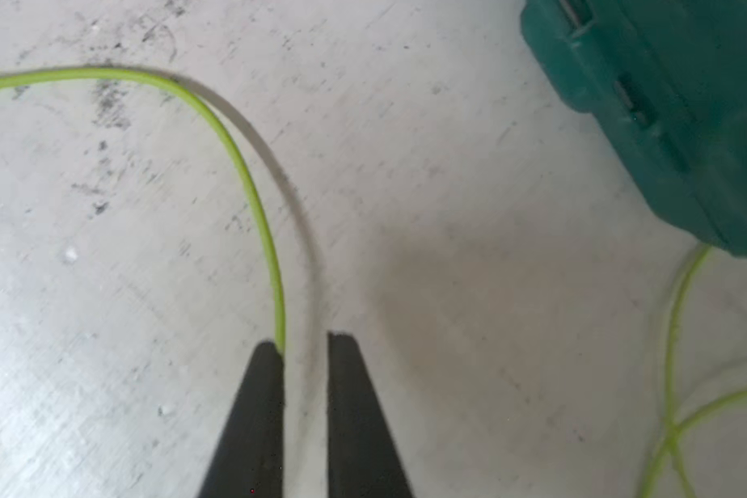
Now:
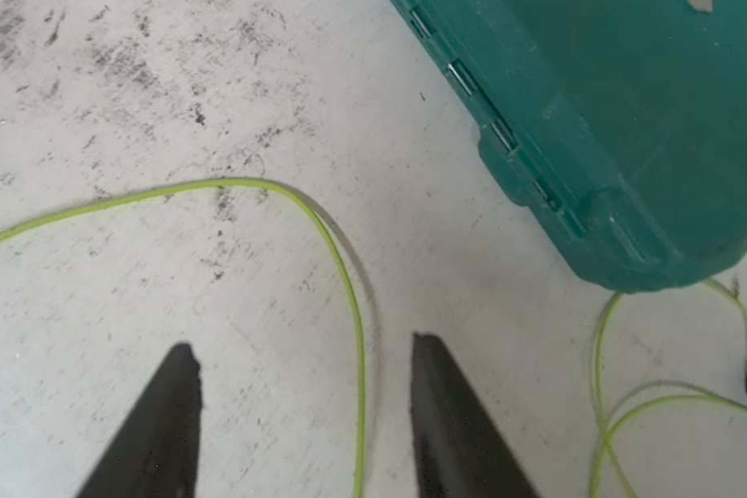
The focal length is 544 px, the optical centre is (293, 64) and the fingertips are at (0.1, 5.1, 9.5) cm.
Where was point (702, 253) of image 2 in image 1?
out of view
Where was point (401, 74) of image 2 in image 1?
out of view
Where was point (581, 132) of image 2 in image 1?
[725, 0]
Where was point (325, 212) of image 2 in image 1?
[252, 127]
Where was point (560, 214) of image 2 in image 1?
[653, 134]
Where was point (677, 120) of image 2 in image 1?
out of view
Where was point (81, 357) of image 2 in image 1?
out of view
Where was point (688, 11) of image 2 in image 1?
out of view
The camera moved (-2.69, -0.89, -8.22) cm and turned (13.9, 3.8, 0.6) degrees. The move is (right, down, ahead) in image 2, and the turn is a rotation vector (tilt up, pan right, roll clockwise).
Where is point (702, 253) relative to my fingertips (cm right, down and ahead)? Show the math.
Same point in image 1: out of view, so can't triangulate
Depth by eye ≈ 17.6 cm
Right of the camera ≈ 13.2 cm
Down from the camera ≈ 5.7 cm
Offset = (right, down, depth) - fingertips = (13.2, 5.7, 17.6) - (0.1, 5.1, 9.5) = (13.1, 0.6, 8.1) cm
Is that point where the fingertips would close? no
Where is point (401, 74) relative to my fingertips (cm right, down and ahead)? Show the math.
Same point in image 1: out of view, so can't triangulate
Depth by eye ≈ 23.6 cm
Right of the camera = (x - centre x) * depth / focal length = (401 - 293) * 23.6 / 544 = 4.7 cm
Down from the camera = (y - centre y) * depth / focal length = (74 - 64) * 23.6 / 544 = 0.4 cm
Offset = (right, down, depth) - fingertips = (4.7, 0.4, 23.6) - (0.1, 5.1, 9.5) = (4.6, -4.7, 14.1) cm
Is that point where the fingertips would close? no
